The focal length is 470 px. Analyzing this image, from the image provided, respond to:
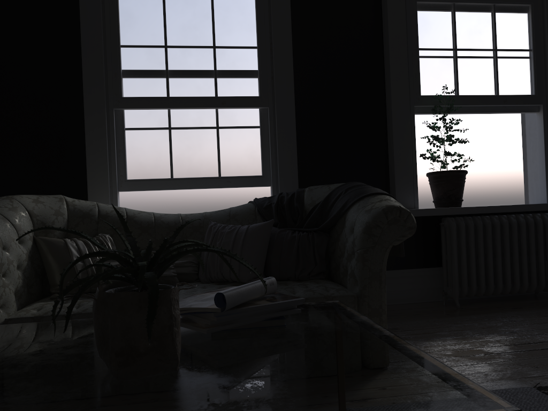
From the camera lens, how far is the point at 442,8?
462 centimetres

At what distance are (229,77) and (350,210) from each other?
1.87 meters

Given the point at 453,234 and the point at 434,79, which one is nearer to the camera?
the point at 453,234

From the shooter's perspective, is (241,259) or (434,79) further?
(434,79)

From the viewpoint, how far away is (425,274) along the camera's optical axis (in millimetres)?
4641

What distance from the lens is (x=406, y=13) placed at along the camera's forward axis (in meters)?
4.54

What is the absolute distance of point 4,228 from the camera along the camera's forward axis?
2.87m

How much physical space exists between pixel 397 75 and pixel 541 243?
2.07 metres

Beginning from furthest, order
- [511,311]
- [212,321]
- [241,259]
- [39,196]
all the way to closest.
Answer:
[511,311] → [39,196] → [212,321] → [241,259]

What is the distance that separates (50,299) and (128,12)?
262 centimetres

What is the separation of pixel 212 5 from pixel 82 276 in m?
2.68

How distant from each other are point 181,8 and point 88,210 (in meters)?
2.02

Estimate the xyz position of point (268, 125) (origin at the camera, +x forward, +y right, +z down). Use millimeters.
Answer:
(4383, -52, -827)

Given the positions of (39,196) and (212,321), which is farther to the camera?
(39,196)

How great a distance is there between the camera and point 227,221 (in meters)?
3.72

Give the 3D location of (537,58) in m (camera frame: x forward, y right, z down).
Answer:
(4.75, 2.64, -1.57)

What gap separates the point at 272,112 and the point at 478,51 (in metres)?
2.17

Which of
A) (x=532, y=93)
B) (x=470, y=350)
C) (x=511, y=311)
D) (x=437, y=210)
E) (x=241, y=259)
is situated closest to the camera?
(x=241, y=259)

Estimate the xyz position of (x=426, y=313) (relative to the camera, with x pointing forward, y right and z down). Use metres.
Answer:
(4.14, 1.33, 0.86)

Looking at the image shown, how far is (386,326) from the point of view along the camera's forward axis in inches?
112

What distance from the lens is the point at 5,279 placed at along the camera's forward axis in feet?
8.92

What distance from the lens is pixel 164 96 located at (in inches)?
166

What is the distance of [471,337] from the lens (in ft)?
10.9
